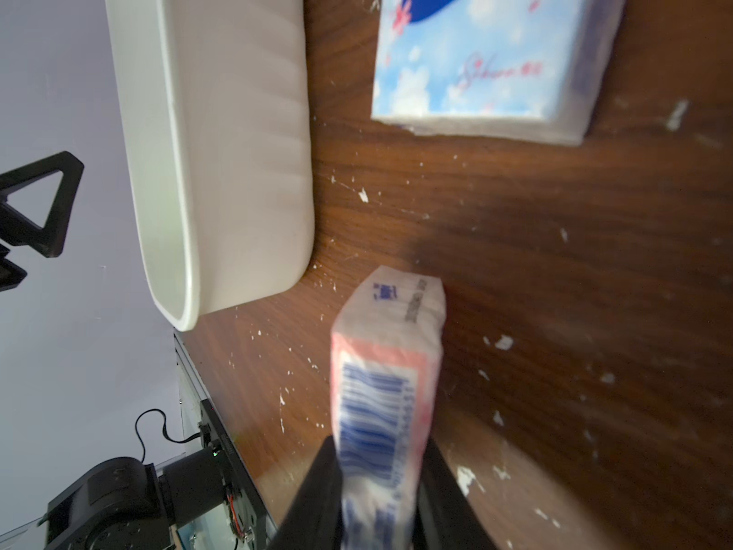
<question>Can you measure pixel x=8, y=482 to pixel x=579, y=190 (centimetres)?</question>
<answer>Roughly 81.6cm</answer>
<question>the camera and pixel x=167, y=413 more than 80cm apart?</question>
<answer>No</answer>
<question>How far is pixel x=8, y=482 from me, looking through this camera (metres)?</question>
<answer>Roughly 0.483m</answer>
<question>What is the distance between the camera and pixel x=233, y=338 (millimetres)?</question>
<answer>Roughly 299mm</answer>
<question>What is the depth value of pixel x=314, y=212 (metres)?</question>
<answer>Roughly 0.166m</answer>
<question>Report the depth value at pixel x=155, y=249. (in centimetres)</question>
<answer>Roughly 23.2cm</answer>
